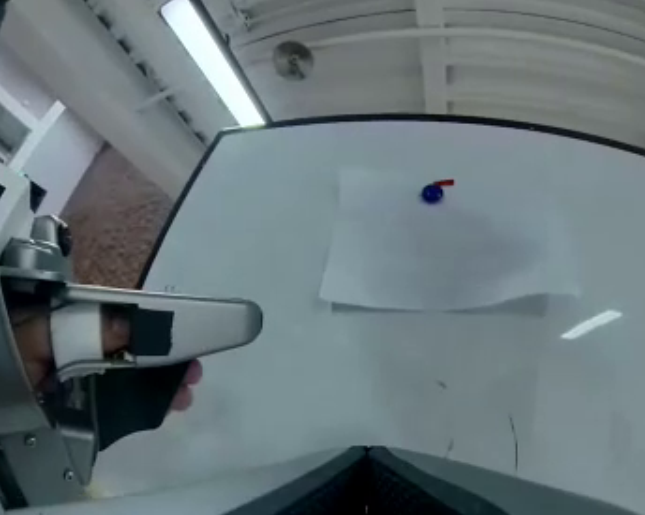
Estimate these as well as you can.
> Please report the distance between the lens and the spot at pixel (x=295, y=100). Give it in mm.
~1810 millimeters.
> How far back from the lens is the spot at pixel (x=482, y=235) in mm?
~316 millimeters.
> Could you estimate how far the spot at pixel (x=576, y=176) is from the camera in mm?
~311 millimeters.
